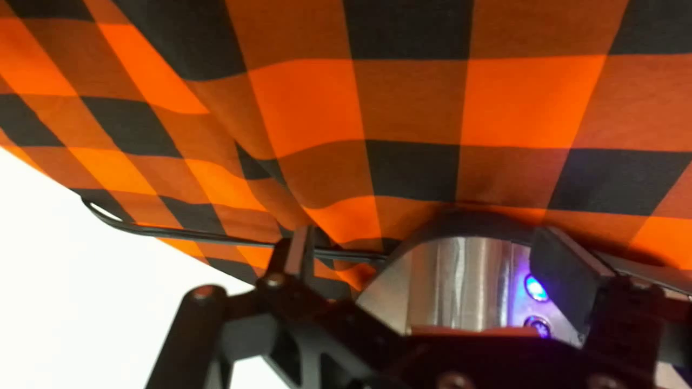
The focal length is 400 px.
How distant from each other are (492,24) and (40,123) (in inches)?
9.78

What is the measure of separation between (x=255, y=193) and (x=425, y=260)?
10.3cm

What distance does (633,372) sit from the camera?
0.076 meters

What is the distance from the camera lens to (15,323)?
383 millimetres

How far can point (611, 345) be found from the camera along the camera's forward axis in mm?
85

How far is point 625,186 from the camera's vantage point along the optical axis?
0.499 feet

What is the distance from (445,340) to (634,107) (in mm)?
98

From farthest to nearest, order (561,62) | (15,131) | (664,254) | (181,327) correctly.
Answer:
1. (15,131)
2. (664,254)
3. (561,62)
4. (181,327)

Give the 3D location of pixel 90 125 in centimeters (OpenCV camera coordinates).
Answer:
(-14.2, -3.9, 21.9)

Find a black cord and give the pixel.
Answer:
(214, 237)

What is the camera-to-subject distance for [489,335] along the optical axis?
0.319ft

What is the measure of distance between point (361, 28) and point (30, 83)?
18.2 centimetres

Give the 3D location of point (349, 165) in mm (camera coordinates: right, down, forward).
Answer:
(1, -14, 184)

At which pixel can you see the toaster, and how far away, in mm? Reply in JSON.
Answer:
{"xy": [459, 287], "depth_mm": 189}

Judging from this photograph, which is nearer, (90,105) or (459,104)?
(459,104)

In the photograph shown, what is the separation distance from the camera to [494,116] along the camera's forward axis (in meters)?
0.144

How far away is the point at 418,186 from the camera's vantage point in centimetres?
18.6

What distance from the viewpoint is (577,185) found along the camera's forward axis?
0.522 feet

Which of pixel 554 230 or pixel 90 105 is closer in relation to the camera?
pixel 554 230
